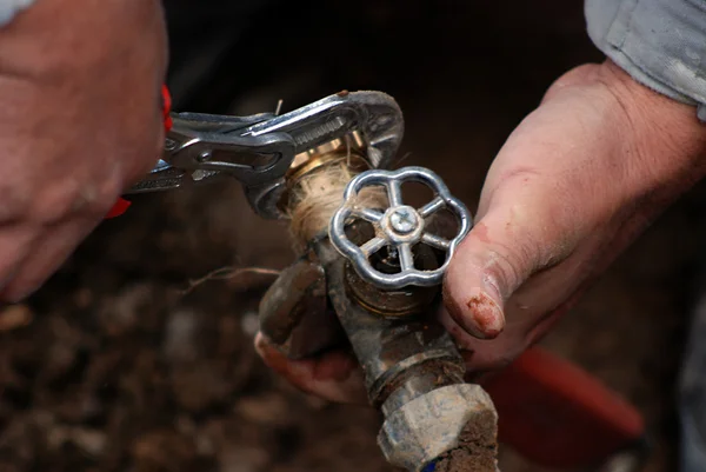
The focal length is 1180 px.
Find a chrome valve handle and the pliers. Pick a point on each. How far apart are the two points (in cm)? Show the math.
Chrome valve handle: pixel (397, 226), depth ≈ 41.4 cm
Pliers: pixel (268, 144), depth ≈ 41.7 cm
Gap across the image ≈ 5.4 cm
Depth gap = 41.7 - 41.4 = 0.3 cm
Total distance = √(gap across the image² + depth gap²) = √(5.4² + 0.3²) = 5.4 cm
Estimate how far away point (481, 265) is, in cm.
39.4
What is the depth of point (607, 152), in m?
0.462
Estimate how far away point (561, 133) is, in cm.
45.3
